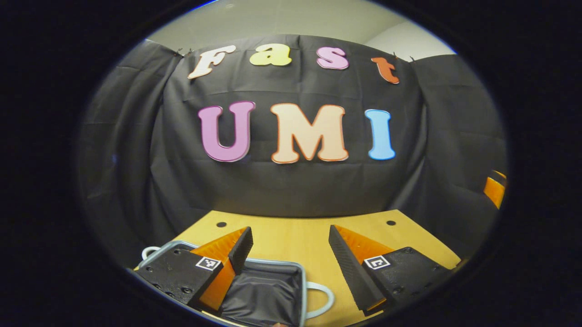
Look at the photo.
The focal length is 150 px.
the depth at the wooden table at pixel (x=295, y=235)?
A. 253 millimetres
B. 540 millimetres
C. 370 millimetres
B
What distance separates the point at (x=300, y=153) from the camera?
A. 620 millimetres
B. 1203 millimetres
A
what's the real distance the point at (x=394, y=220) to the point at (x=310, y=250)
A. 480 millimetres
B. 1017 millimetres
A
Based on this photo, what's the distance between the wooden table at pixel (x=295, y=235) and the point at (x=370, y=215)?
A. 926 millimetres
B. 431 millimetres
C. 200 millimetres
D. 93 millimetres
B
Seen from the camera, which is farther off, the point at (x=289, y=251) or the point at (x=271, y=99)?
A. the point at (x=271, y=99)
B. the point at (x=289, y=251)
A
